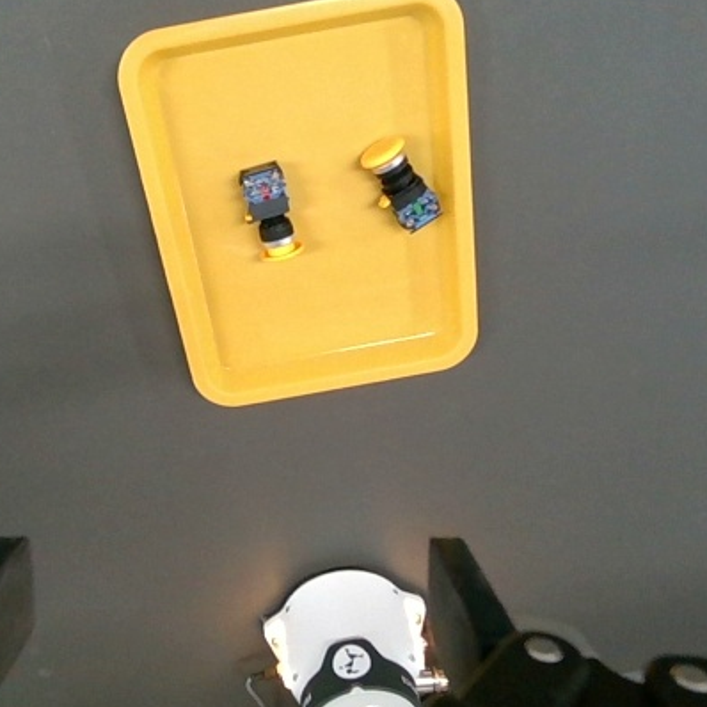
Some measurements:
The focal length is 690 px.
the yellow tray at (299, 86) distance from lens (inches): 21.9
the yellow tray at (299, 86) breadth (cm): 26.7
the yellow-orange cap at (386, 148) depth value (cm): 55.8
